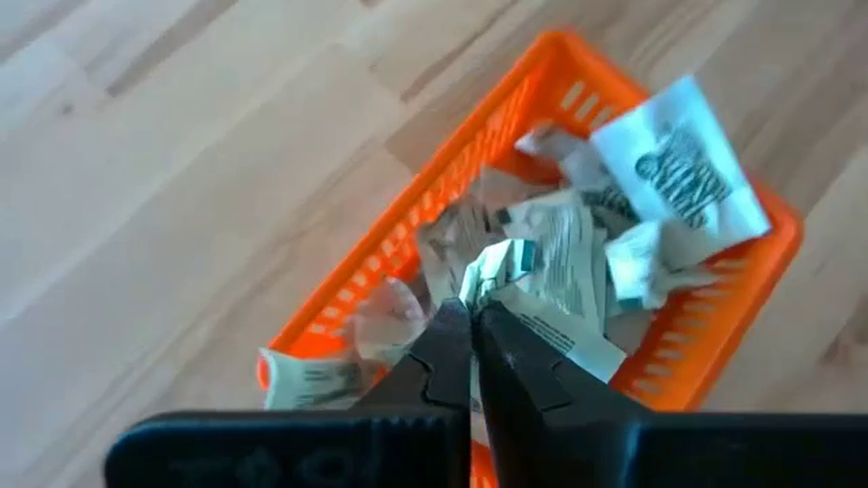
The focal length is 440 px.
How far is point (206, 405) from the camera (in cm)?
17.6
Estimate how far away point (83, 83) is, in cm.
19.1
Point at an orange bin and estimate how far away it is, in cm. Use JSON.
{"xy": [562, 87], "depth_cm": 16.7}
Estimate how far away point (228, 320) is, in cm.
18.2
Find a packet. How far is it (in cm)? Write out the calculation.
Location: (665, 148)
Opposite edges: (639, 105), (725, 247)
Size in the image = sqrt((725 - 639)^2 + (247 - 105)^2) = 166 px
True size: about 6.0 cm
Depth = focal length * true size / size in the image = 440 * 6.0 / 166 = 15.9 cm
